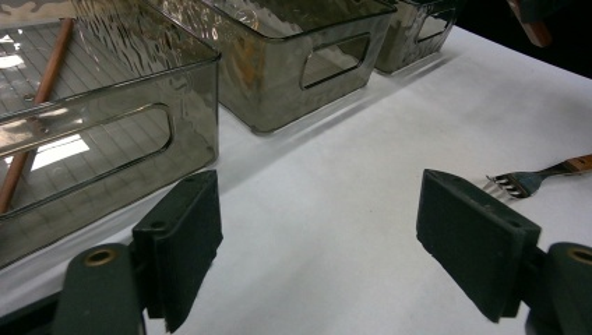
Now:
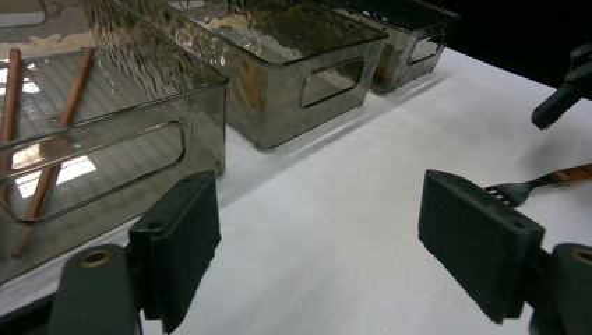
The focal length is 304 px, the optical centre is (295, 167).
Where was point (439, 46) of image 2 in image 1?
[447, 24]
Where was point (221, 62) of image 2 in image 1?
[213, 36]
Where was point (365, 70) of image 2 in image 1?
[370, 47]
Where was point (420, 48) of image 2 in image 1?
[428, 25]
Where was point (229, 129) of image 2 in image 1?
[223, 110]
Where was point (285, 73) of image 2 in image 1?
[284, 49]
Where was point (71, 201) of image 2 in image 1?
[48, 191]
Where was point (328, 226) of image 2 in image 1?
[330, 218]
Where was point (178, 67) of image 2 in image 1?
[164, 41]
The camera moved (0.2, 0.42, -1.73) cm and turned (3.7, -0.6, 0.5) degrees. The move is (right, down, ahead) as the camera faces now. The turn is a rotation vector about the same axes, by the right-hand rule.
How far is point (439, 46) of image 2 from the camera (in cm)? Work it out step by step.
Match in image 1: (447, 24)
Lens distortion: small
With the camera's turn undone = (447, 24) rotated by (-3.7, 0.6, -0.5) degrees = (446, 45)
Parallax in x = 446 - 439 = 7 px, too small to triangulate
Depth ≈ 40.0 cm
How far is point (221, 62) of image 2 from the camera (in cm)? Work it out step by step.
Match in image 1: (213, 36)
Lens distortion: small
With the camera's turn undone = (213, 36) rotated by (-3.7, 0.6, -0.5) degrees = (217, 60)
Parallax in x = 217 - 221 = -4 px, too small to triangulate
Depth ≈ 23.7 cm
